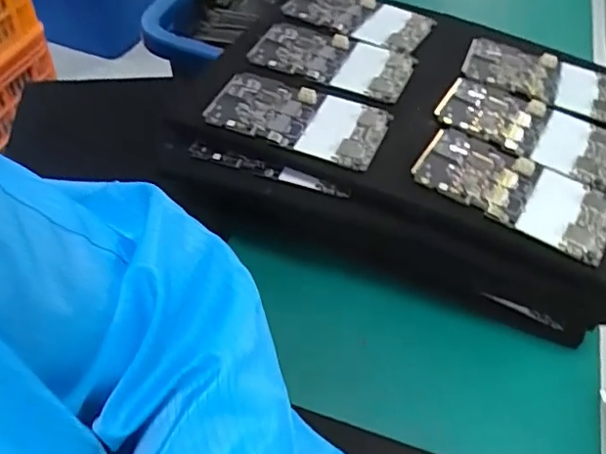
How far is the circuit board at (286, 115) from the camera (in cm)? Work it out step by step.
Endpoints: (218, 92), (380, 144)
Actual size: about 12.6 cm
Size in the image = sqrt((380 - 218)^2 + (144 - 92)^2) = 170 px
Focal length: about 570 px
Distance = focal length * actual size / size in the image = 570 * 12.6 / 170 = 42.2 cm
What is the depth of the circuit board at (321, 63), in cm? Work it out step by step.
Endpoints: (257, 41), (407, 82)
Actual size: about 12.7 cm
Size in the image = sqrt((407 - 257)^2 + (82 - 41)^2) = 156 px
Distance = focal length * actual size / size in the image = 570 * 12.7 / 156 = 46.4 cm
